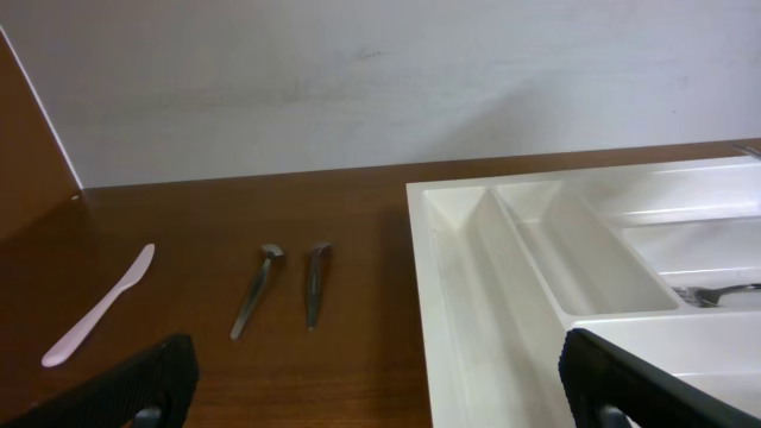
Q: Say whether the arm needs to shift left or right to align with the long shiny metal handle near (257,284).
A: left
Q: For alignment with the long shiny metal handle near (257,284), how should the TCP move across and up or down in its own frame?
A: 5 in to the left, then 6 in down
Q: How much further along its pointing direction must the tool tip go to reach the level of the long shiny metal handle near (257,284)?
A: about 10 in
